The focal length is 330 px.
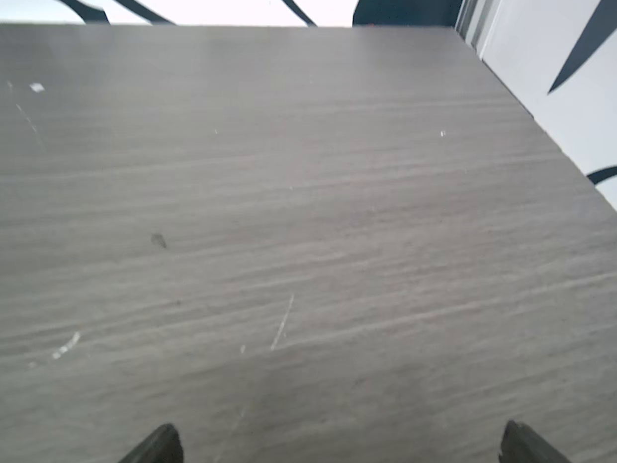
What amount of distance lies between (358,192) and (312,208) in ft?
0.11

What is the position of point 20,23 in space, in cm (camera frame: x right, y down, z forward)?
(-28.0, -19.1, 38.2)

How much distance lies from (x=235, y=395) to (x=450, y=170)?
0.20 metres

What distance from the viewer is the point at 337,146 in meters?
0.26

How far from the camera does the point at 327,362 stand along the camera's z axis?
0.15 m

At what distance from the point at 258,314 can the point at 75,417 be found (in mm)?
78

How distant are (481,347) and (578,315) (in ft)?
0.22

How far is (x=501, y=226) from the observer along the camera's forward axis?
209mm

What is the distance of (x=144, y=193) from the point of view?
8.73 inches

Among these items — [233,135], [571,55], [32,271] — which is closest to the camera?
[32,271]

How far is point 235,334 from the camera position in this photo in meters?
0.16

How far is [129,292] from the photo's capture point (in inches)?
7.04

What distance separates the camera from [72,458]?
13.4cm

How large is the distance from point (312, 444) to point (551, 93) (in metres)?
0.38

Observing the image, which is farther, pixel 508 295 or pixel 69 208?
pixel 69 208

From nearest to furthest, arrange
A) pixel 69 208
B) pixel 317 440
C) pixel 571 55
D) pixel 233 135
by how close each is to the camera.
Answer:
pixel 317 440 → pixel 69 208 → pixel 233 135 → pixel 571 55

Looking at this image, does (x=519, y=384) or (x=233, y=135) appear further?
(x=233, y=135)

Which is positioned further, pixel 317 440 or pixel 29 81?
pixel 29 81

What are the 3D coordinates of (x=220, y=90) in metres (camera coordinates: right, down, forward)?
(-0.072, -0.111, 0.305)

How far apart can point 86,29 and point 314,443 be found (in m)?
0.43

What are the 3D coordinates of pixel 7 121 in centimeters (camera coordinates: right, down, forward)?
(-20.6, -7.1, 26.9)

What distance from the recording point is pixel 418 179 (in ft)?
0.77

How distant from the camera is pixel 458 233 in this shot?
0.666 feet
